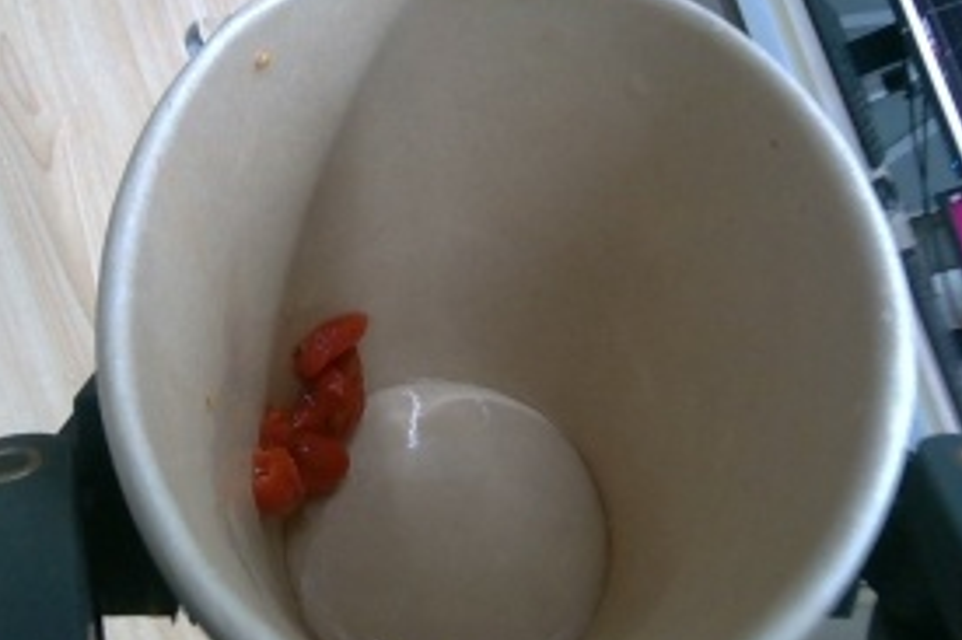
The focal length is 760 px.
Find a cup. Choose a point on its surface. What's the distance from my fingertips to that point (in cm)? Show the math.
Where the fingertips would meet: pixel (446, 313), depth ≈ 11.2 cm
Cup: pixel (627, 253), depth ≈ 12.2 cm
Ahead = object depth - fingertip depth = 12.2 - 11.2 = 1.0 cm
Right of the fingertips ≈ 3.0 cm
Down from the fingertips ≈ -0.9 cm
Total distance = sqrt(ahead^2 + right^2 + down^2) = sqrt(1.0^2 + 3.0^2 + (-0.9)^2) = 3.3 cm
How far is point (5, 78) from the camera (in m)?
0.316
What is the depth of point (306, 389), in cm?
15.2
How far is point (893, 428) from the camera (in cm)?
6.7
